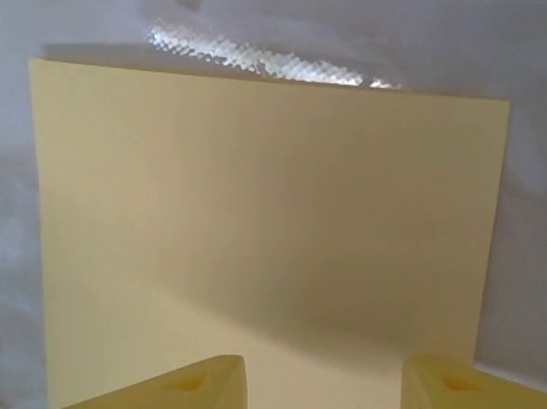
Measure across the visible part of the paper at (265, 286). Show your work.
Real span ≈ 9.5 cm
Edges: (42, 256), (479, 316)
Span in the image = √((479 - 42)² + (316 - 256)²) = 441 px
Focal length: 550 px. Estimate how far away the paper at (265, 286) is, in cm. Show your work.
Distance from the camera = focal length · real span / span in the image = 550 · 9.5 / 441 = 11.8 cm
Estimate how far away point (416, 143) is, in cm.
9.8
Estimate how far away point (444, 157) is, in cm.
9.7
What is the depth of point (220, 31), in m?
0.103
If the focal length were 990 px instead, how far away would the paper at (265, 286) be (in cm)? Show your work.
Distance from the camera = focal length · real span / span in the image = 990 · 9.5 / 441 = 21.3 cm
